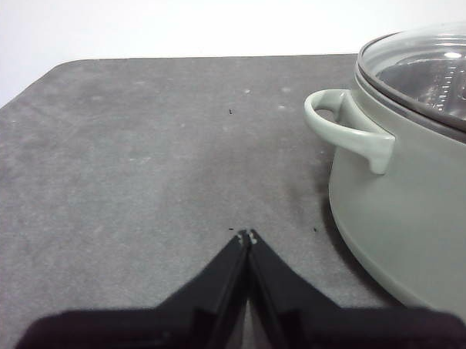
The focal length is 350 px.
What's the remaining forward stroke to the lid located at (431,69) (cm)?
19.7cm
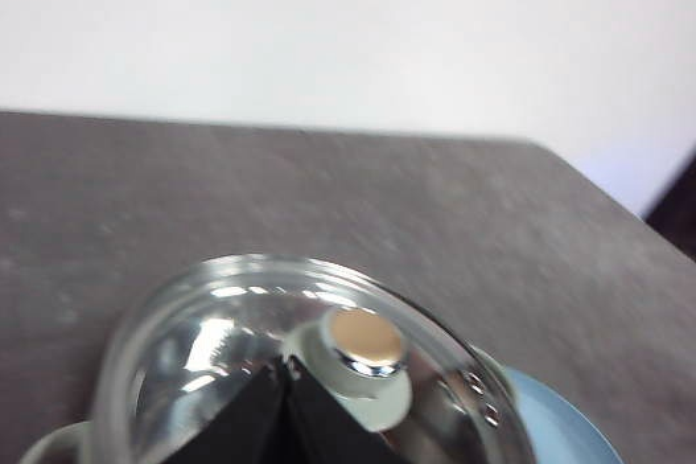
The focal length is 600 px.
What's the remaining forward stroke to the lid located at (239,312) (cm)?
23.6cm
